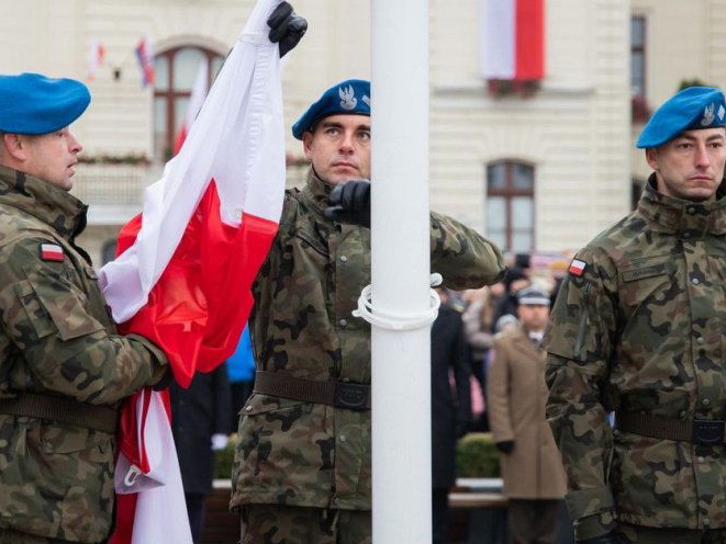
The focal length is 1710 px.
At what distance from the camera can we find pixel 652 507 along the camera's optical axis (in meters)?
5.43

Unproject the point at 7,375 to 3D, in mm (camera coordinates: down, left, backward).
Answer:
(292, 1001, -4815)

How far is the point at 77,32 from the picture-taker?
37.0 meters

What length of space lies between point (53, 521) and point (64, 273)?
0.70 meters

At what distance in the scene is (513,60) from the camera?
124 feet

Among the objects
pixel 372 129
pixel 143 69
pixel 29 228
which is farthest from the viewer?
pixel 143 69

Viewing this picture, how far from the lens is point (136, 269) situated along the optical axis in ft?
16.7

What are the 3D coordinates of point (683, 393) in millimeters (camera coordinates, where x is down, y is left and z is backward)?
(384, -1014, -5424)

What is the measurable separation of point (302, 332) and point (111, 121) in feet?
105

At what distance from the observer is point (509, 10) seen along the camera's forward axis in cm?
3752

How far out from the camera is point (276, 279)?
556 cm

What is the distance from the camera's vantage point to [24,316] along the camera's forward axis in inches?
186

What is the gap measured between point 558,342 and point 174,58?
32564 millimetres

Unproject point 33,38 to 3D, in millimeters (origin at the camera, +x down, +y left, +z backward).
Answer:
(-5021, 7088, -36837)

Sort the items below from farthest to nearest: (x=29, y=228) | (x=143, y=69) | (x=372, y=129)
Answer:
1. (x=143, y=69)
2. (x=29, y=228)
3. (x=372, y=129)

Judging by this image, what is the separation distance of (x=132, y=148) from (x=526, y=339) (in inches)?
1029

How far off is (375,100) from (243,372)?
8.21 meters

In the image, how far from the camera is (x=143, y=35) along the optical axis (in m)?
36.8

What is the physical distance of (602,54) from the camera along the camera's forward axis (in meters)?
38.4

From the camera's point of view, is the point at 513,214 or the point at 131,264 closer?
the point at 131,264

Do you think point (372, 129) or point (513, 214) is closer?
point (372, 129)

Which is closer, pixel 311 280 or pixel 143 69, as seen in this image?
pixel 311 280

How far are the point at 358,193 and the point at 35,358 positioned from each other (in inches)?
39.6
